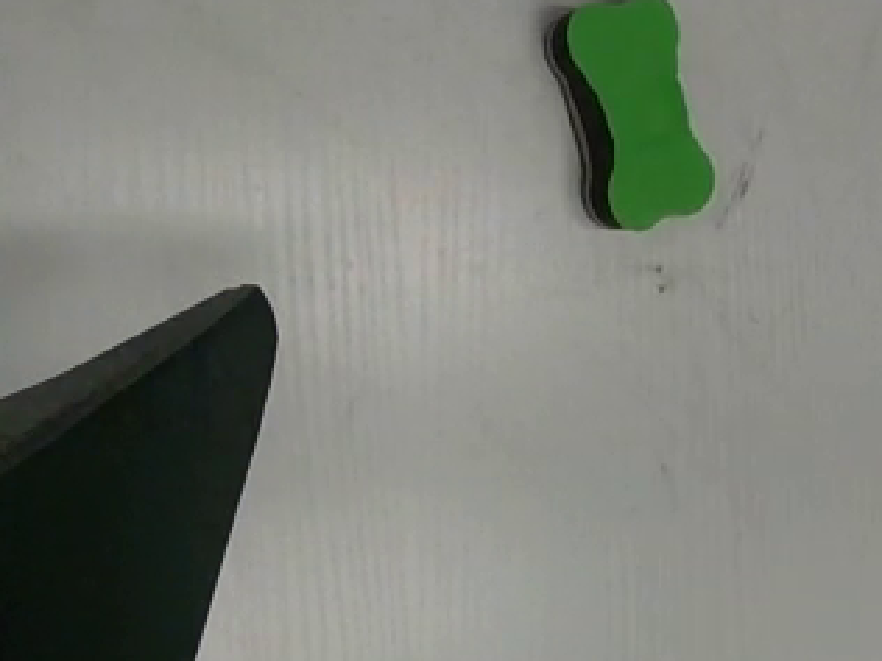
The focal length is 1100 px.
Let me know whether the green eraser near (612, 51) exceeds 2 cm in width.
Yes.
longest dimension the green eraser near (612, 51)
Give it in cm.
From one end to the other, the green eraser near (612, 51) is roughly 6.8 cm.
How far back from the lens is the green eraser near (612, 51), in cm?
Relative to the camera, the green eraser near (612, 51) sits at a depth of 33.3 cm.
